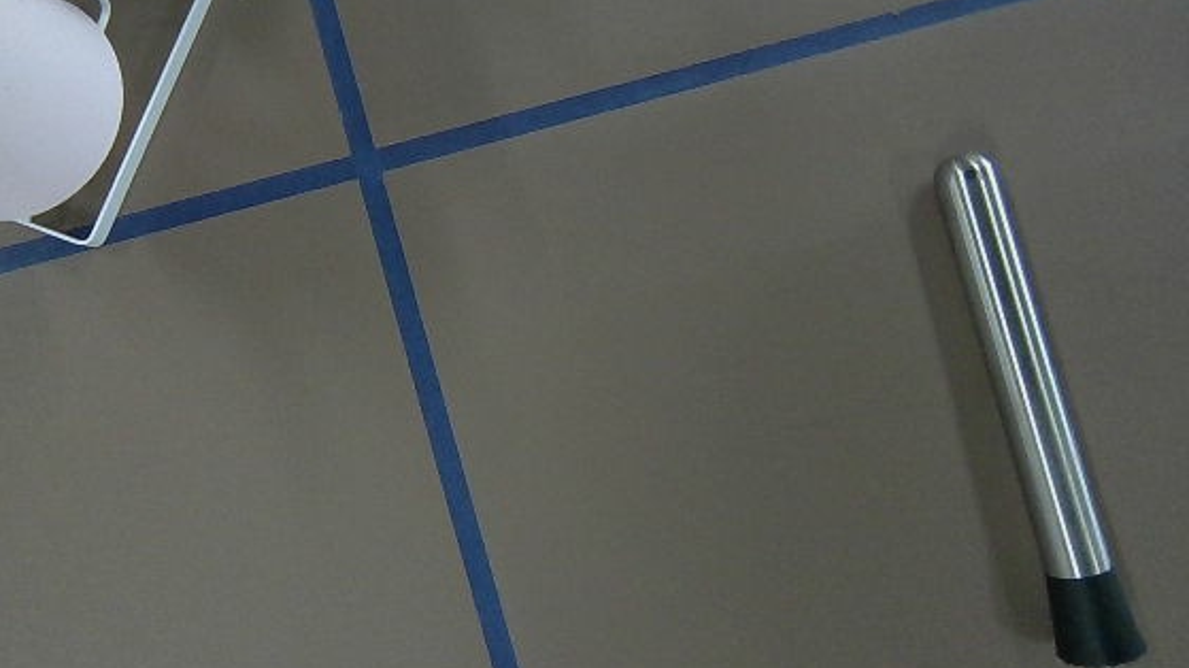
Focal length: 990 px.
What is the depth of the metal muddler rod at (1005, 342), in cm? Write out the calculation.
Real span ≈ 20.7 cm
Edges: (950, 162), (1105, 664)
Span in the image = √((1105 − 950)² + (664 − 162)²) = 525 px
Depth = focal length × real span ÷ span in the image = 990 × 20.7 ÷ 525 = 39.0 cm
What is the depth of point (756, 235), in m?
0.414
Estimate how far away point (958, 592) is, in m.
0.408
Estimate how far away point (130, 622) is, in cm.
38.5
